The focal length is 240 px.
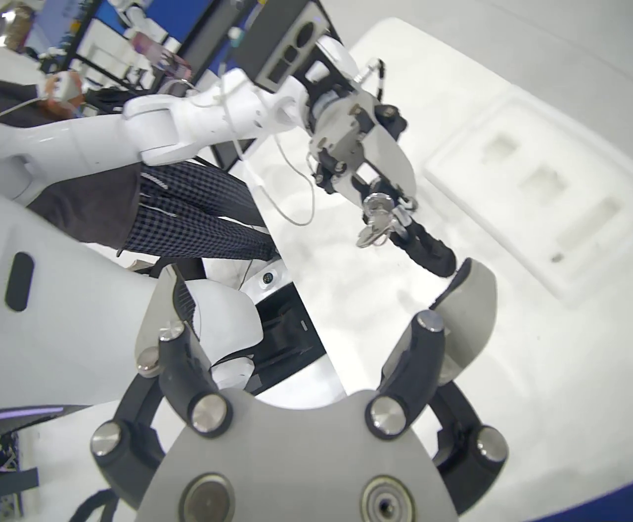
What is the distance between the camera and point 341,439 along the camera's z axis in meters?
0.054

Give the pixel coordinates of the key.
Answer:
(373,231)

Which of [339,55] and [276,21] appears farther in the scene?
[339,55]

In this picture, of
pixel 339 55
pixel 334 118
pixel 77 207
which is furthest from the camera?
pixel 77 207

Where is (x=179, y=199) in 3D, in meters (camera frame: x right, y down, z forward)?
(-0.451, -0.193, 0.835)

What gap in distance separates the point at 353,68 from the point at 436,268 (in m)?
0.269

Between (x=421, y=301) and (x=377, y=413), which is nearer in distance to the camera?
(x=377, y=413)

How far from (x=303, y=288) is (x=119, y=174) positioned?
0.603 metres

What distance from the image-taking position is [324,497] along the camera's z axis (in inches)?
1.79

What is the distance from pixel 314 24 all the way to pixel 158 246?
801mm

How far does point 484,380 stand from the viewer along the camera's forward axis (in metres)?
0.365

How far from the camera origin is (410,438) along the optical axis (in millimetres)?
53

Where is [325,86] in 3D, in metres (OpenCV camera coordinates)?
(0.020, -0.172, 0.236)

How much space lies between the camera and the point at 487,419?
0.353m

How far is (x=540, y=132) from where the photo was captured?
1.132ft

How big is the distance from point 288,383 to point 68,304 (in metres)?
0.735

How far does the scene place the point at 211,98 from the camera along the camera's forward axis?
0.341 metres

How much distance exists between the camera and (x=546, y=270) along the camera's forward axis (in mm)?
318
